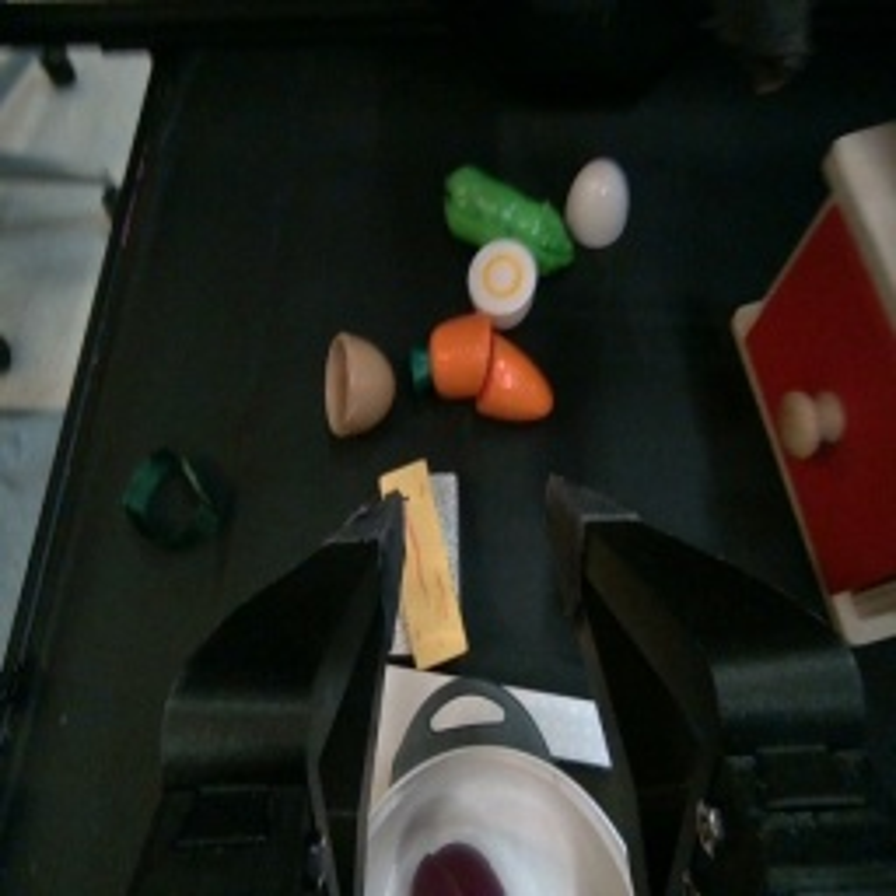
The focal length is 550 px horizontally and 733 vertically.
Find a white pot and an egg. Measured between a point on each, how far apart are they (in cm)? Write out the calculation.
White pot: pixel (474, 824), depth ≈ 21.3 cm
Egg: pixel (600, 201), depth ≈ 32.1 cm
Offset across the image ≈ 23.3 cm
Depth offset = 32.1 - 21.3 = 10.8 cm
Total distance = √(offset across the image² + depth offset²) = √(23.3² + 10.8²) = 25.7 cm
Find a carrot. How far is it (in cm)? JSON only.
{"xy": [491, 362], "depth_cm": 29.8}
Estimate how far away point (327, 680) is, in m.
0.078
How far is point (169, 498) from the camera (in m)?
0.306
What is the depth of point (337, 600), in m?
0.092
